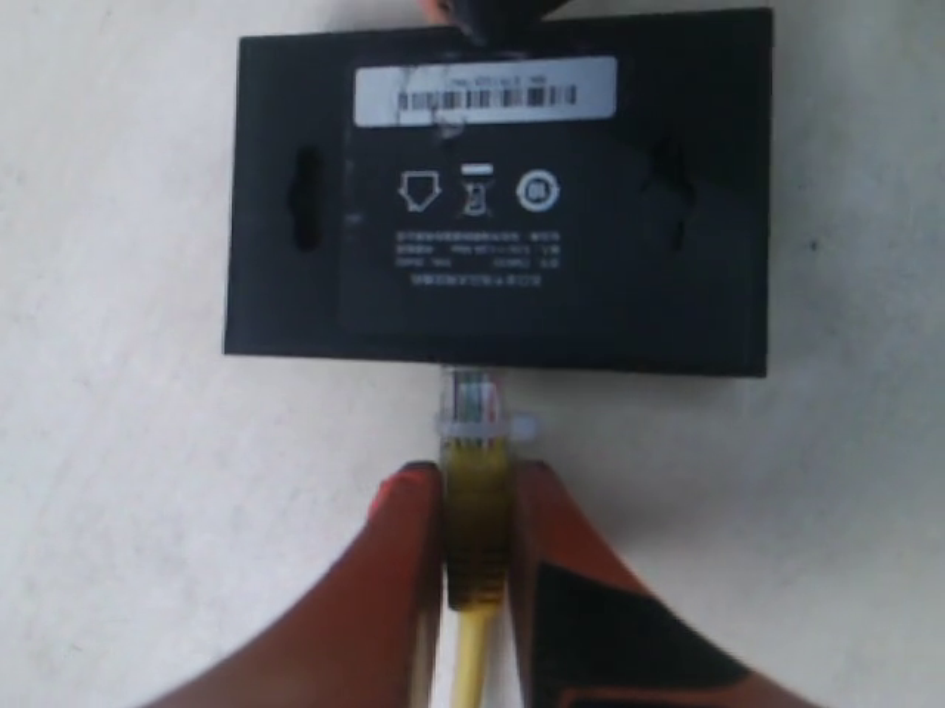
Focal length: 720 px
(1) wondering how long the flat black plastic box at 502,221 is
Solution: around 0.080 metres
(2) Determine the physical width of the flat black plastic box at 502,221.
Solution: The flat black plastic box at 502,221: about 0.047 metres.
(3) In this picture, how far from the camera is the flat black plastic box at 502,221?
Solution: 0.107 metres or so.
